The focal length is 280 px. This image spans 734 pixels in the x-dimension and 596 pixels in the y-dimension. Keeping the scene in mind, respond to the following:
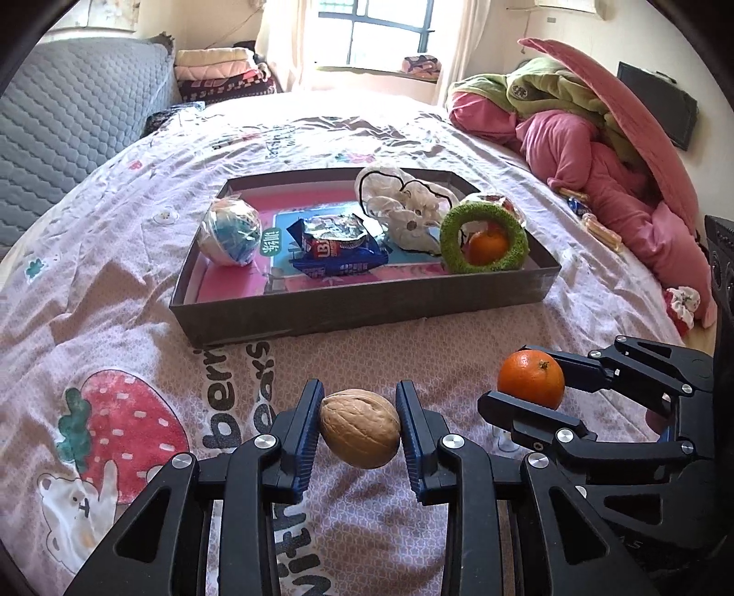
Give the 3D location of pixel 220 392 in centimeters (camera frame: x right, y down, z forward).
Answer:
(-8.1, 4.4, 14.2)

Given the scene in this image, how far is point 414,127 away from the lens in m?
0.646

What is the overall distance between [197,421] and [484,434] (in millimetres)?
163

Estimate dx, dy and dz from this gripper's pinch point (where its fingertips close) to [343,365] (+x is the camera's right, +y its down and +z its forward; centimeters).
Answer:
(-1.1, -0.5, 3.6)

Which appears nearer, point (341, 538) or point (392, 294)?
point (341, 538)

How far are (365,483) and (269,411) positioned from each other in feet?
0.210

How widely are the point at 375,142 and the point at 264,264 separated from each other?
43.5 centimetres

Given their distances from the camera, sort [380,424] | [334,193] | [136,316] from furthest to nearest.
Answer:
[334,193] > [136,316] > [380,424]

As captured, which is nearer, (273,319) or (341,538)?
(341,538)

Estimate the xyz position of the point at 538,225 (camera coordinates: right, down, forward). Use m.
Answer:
(0.259, -0.132, 0.345)

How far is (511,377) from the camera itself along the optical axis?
12.3cm

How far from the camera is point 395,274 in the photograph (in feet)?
0.726

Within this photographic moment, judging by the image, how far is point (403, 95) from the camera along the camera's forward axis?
2.245m

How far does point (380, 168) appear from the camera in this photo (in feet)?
0.790

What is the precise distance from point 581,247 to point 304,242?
38.1cm

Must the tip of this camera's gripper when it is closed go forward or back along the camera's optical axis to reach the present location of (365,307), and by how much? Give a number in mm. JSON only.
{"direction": "forward", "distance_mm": 48}

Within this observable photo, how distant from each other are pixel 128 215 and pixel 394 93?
2.943 meters

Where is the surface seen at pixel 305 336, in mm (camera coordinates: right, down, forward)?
(-36, 14, 177)

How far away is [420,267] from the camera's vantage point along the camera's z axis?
9.11 inches

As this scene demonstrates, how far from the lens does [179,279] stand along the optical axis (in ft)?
0.531

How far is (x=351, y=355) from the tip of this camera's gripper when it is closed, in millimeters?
43

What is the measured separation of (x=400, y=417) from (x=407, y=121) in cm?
87.2

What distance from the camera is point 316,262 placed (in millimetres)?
198

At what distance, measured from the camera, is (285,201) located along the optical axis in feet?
1.001

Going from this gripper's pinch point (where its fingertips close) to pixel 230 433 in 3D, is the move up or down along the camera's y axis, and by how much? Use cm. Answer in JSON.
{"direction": "down", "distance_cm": 2.9}

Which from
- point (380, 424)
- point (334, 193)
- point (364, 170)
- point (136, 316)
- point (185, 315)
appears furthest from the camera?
point (334, 193)
